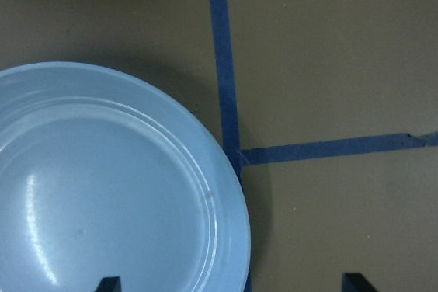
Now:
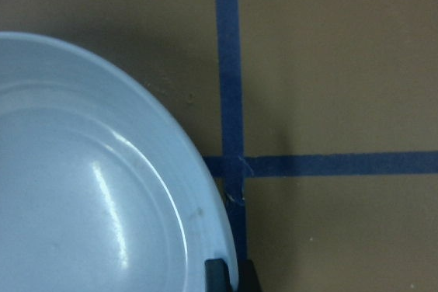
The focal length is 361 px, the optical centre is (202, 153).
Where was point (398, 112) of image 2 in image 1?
[350, 110]
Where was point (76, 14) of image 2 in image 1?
[99, 44]
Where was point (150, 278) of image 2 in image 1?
[171, 253]
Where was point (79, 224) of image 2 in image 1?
[108, 215]
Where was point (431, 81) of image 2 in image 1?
[370, 86]
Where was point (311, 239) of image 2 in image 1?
[294, 209]
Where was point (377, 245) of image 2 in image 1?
[342, 209]
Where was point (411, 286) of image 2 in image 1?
[368, 236]
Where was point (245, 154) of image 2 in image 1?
[241, 148]
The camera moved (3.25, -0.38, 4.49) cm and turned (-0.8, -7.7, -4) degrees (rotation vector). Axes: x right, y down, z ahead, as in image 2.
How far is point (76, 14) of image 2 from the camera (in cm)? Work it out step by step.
Match in image 1: (99, 44)
Lens distortion: small
Without the rotation = (99, 44) rotated by (0.8, 7.7, 4) degrees = (157, 36)
Parallax in x = 157 - 76 = 81 px
Pixels from centre = 157 - 202 = -45 px
Depth = (focal length * move right - pixels from centre * move ahead) / parallax = (361 * 3.25 - (-45) * 4.49) / 81 = (1173.25 - (-202.05)) / 81 = 1375.3 / 81 = 17.0 cm
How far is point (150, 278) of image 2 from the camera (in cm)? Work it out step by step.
Match in image 1: (171, 253)
Lens distortion: small
Without the rotation = (171, 253) rotated by (0.8, 7.7, 4) degrees = (213, 247)
Parallax in x = 213 - 150 = 63 px
Pixels from centre = 213 - 202 = 11 px
Depth = (focal length * move right - pixels from centre * move ahead) / parallax = (361 * 3.25 - 11 * 4.49) / 63 = (1173.25 - 49.39) / 63 = 1123.86 / 63 = 17.8 cm
